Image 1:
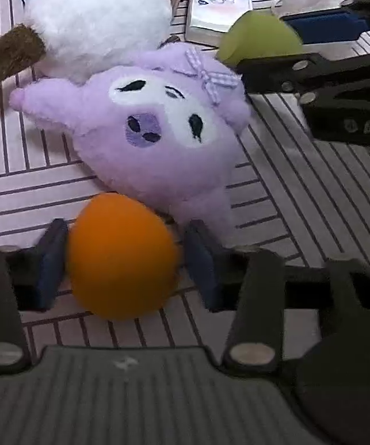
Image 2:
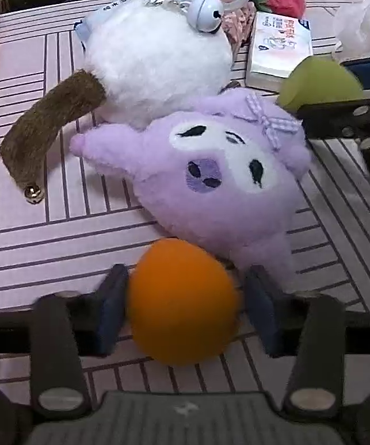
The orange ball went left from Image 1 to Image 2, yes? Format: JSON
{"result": "no"}
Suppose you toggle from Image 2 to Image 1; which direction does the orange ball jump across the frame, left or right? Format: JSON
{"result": "left"}
